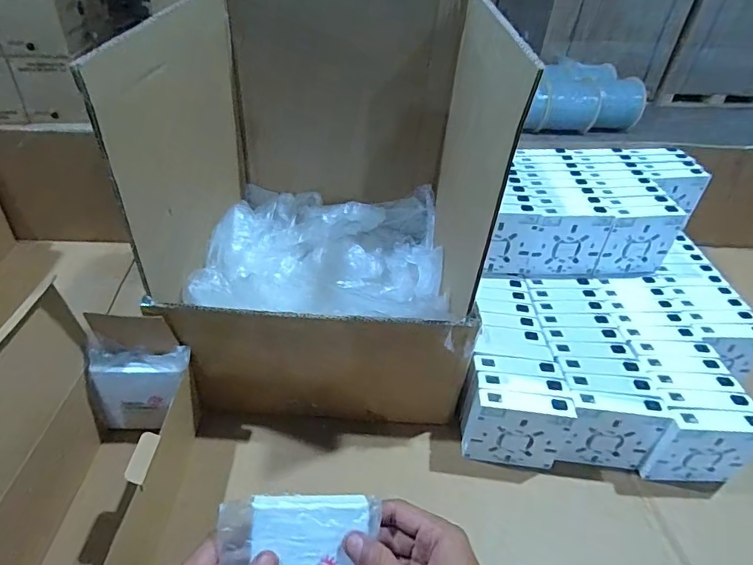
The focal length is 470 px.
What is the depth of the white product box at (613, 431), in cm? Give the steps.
Endpoints: (557, 459), (669, 414)
True size: about 11.8 cm
Size in the image = sqrt((669 - 557)^2 + (459 - 414)^2) = 121 px
Depth = focal length * true size / size in the image = 470 * 11.8 / 121 = 45.8 cm
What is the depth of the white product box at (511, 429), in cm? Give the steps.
Endpoints: (461, 423), (569, 435)
True size: about 10.4 cm
Size in the image = sqrt((569 - 461)^2 + (435 - 423)^2) = 109 px
Depth = focal length * true size / size in the image = 470 * 10.4 / 109 = 44.8 cm
